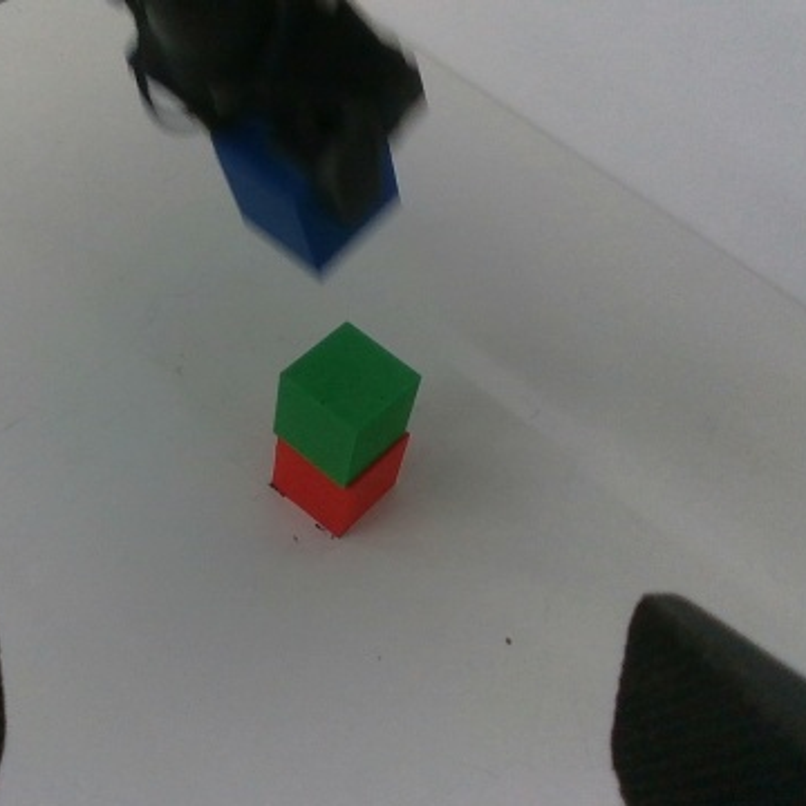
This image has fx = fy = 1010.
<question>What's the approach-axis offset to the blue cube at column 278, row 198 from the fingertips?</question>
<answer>approx. 287 mm</answer>
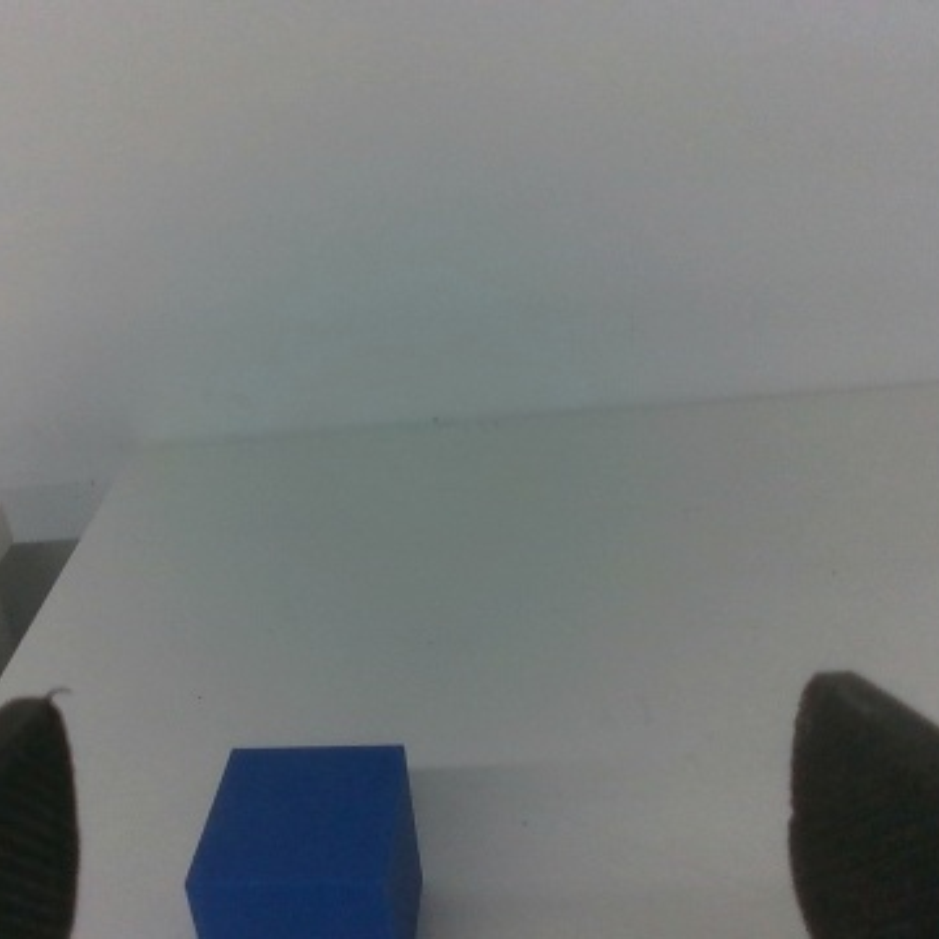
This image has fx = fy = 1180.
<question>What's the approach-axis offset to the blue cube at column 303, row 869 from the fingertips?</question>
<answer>approx. 139 mm</answer>
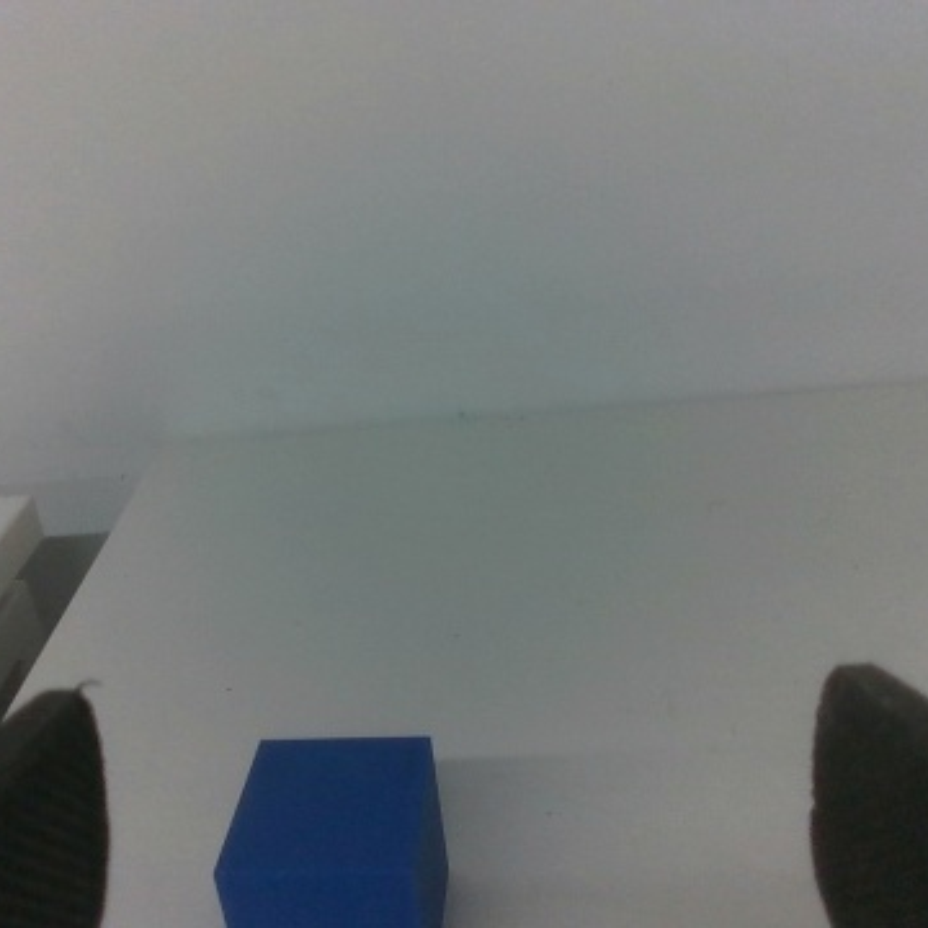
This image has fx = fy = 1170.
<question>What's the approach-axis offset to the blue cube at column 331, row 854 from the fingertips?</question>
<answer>approx. 140 mm</answer>
